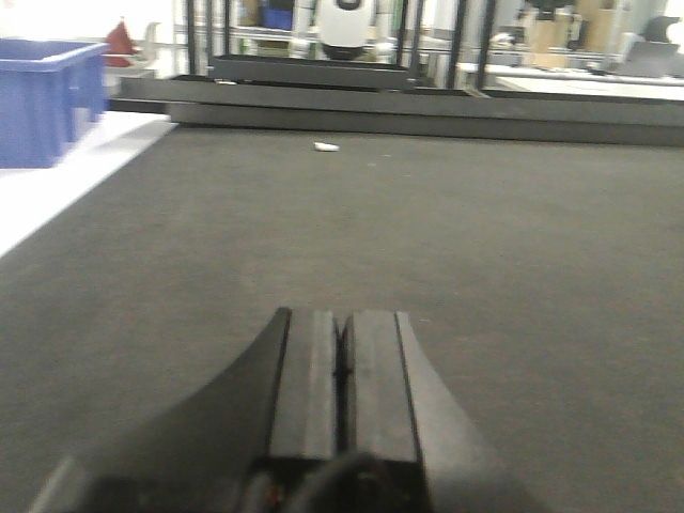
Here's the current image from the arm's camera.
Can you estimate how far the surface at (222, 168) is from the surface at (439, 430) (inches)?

28.8 in

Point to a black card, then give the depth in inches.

not visible

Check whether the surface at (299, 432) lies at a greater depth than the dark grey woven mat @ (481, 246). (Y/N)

N

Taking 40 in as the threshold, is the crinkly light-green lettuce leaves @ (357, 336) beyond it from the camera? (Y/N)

crinkly light-green lettuce leaves not found

